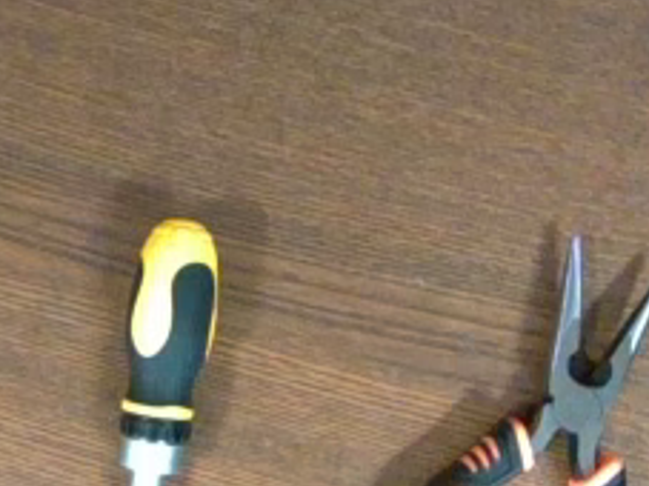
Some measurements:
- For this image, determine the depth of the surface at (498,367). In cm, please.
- 34.1 cm
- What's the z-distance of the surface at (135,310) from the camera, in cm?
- 30.5 cm
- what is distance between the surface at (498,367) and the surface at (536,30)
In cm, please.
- 12.6 cm
